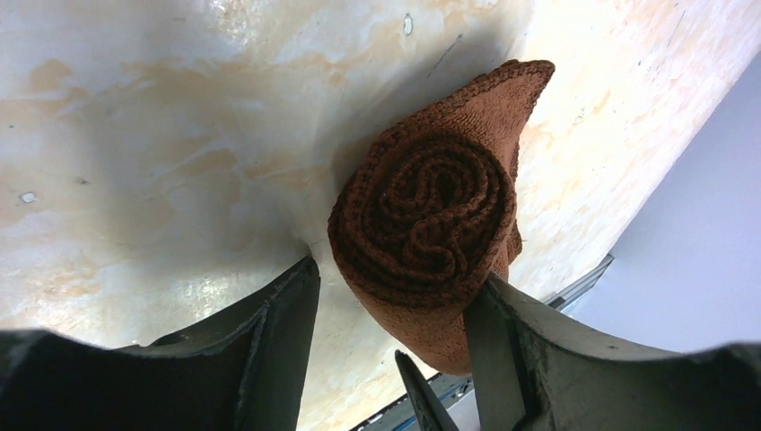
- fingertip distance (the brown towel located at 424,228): 0.031 meters.
